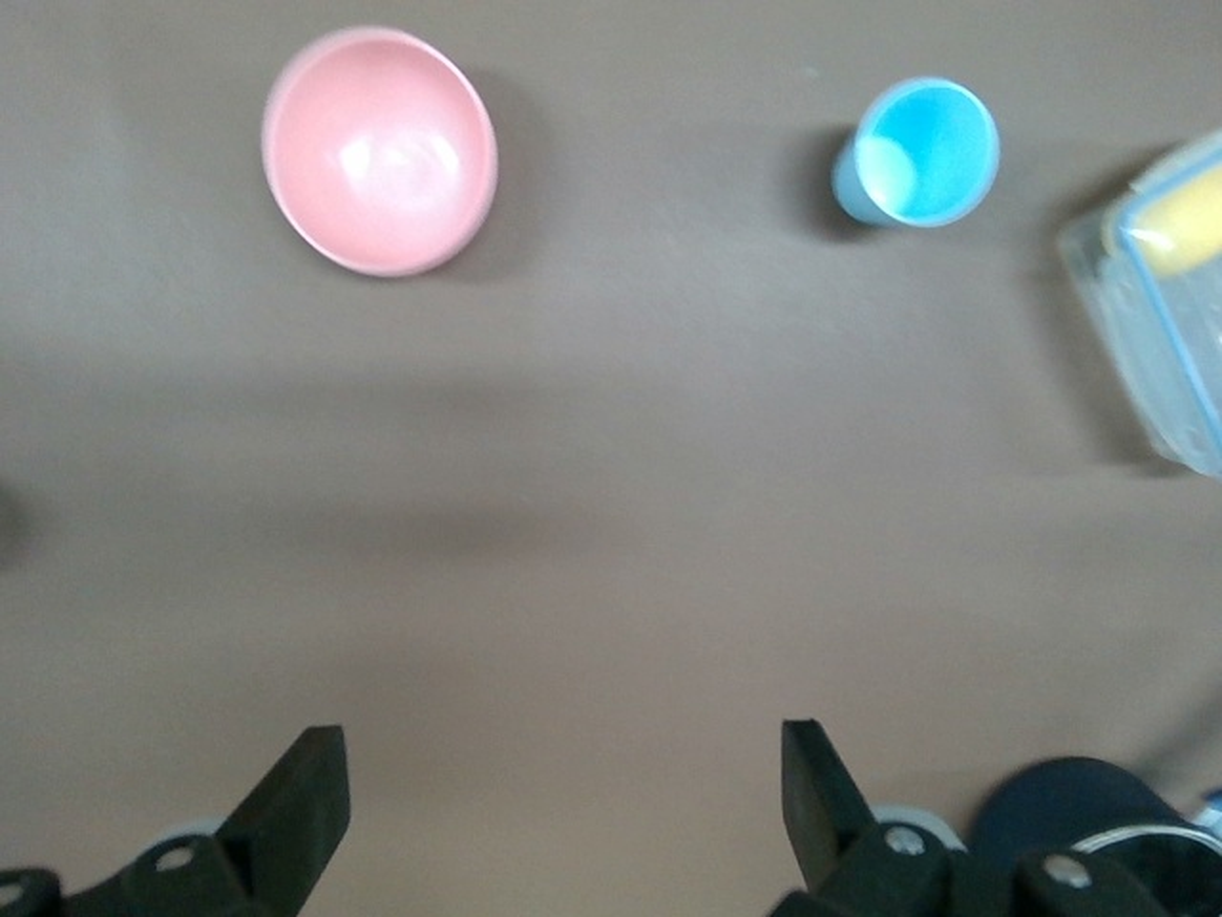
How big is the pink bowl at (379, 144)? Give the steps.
Real size ≈ 13.9 cm
Edge pixels: (290, 63), (468, 241)
Size in the image = √((468 - 290)² + (241 - 63)²) = 252 px
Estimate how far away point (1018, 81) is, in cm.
47.8
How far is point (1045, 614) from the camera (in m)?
0.547
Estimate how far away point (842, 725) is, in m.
0.563
